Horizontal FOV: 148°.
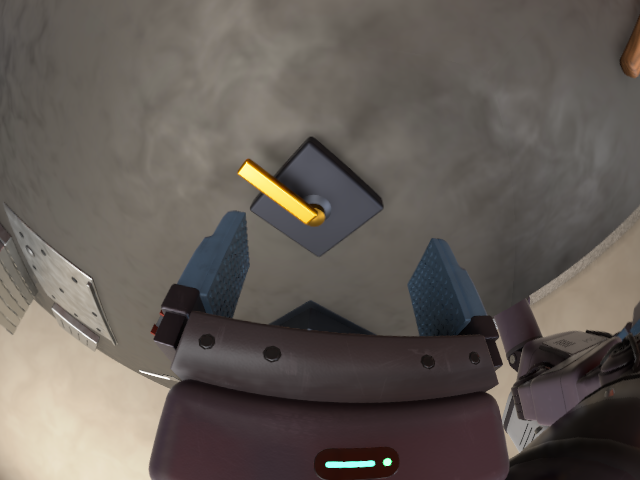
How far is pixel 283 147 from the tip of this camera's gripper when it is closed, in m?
0.137

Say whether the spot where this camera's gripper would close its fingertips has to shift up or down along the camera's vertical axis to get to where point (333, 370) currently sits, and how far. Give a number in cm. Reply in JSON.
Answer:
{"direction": "down", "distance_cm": 2.6}

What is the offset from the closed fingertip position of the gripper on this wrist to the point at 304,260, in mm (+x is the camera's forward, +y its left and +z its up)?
(188, 29, -20)

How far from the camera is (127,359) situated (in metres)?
0.983

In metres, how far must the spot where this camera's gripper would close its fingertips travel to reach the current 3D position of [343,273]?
0.204

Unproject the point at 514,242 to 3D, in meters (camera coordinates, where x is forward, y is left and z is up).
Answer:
(0.271, -0.270, -0.003)

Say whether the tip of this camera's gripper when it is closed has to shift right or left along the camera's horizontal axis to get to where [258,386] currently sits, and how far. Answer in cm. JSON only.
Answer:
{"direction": "left", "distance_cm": 2.3}

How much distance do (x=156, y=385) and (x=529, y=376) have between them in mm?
2740

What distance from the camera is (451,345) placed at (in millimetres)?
65

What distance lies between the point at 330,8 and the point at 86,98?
29.6 centimetres

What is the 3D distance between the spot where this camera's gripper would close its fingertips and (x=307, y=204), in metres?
0.100

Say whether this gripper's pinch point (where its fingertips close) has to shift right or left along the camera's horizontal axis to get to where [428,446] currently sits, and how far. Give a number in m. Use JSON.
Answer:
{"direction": "right", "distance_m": 0.017}

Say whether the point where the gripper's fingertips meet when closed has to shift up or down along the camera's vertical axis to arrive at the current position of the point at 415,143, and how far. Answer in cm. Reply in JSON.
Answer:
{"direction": "up", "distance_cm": 9.6}

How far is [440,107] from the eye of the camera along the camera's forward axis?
18.1 cm

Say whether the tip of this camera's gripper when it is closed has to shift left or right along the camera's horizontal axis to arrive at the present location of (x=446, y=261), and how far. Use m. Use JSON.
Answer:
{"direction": "right", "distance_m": 0.051}

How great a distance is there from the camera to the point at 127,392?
1.510m

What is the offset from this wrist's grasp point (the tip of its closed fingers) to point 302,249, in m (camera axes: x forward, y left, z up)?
(0.175, 0.030, -0.005)

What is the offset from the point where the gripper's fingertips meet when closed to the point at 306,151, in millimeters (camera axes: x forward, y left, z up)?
(74, 20, 83)

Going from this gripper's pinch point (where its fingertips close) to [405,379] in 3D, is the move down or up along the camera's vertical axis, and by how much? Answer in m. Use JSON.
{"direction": "down", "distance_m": 0.030}

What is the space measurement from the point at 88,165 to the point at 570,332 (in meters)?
1.234
